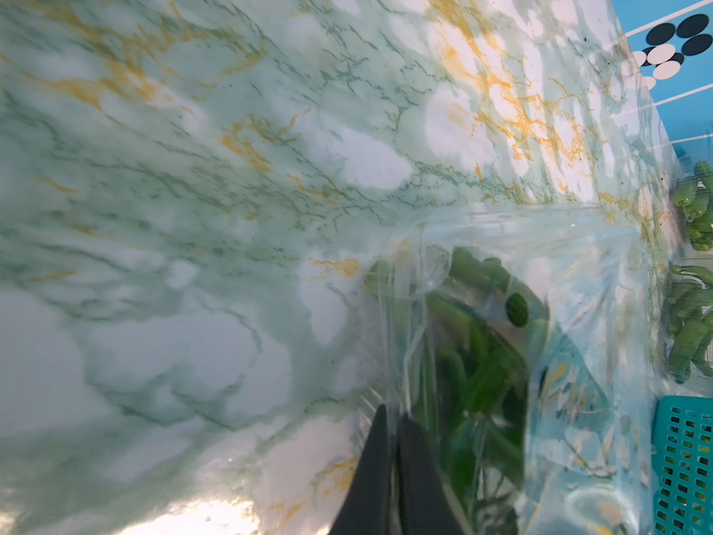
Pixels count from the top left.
Relative to the camera, the spot at pixel (x=407, y=505) sits at a depth of 63 mm.
Measured in 3D, the distance from the spot at pixel (x=261, y=274) to the spot at pixel (x=235, y=189) is 30 mm.
Along the camera's viewing axis, the spot at pixel (x=316, y=518) is 130 mm out.
The z-distance from the camera to the spot at pixel (x=235, y=189) is 111 mm.
